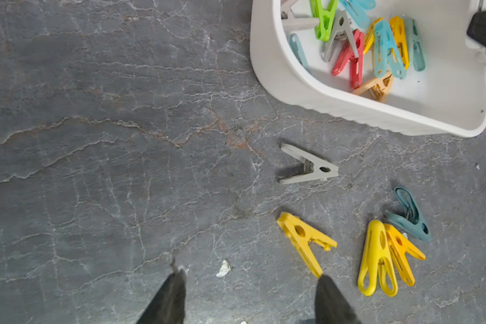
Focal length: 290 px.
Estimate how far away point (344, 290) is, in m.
0.24
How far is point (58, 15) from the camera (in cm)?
18.6
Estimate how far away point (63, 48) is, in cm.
18.4
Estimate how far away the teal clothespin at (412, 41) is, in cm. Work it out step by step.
Real size ≈ 5.8 cm
Edge pixels: (408, 18), (419, 71)
Size in the image = √((419 − 408)² + (71 − 18)²) = 54 px
Depth = focal length × real size / size in the image = 290 × 5.8 / 54 = 31.1 cm
